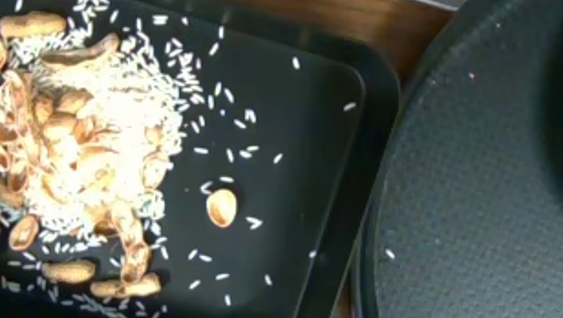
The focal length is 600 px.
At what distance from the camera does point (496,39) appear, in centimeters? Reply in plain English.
In this image, the depth of point (496,39) is roughly 30.7 centimeters.

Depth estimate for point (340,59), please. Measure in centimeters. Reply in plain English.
Along the camera's viewing axis, point (340,59) is 30.4 centimeters out.

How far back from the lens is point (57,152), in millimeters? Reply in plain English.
Along the camera's viewing axis, point (57,152) is 302 millimeters out.

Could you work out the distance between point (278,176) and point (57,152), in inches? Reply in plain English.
A straight line from point (278,176) to point (57,152) would be 4.5 inches long.

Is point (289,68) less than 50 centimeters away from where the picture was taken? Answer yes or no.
yes

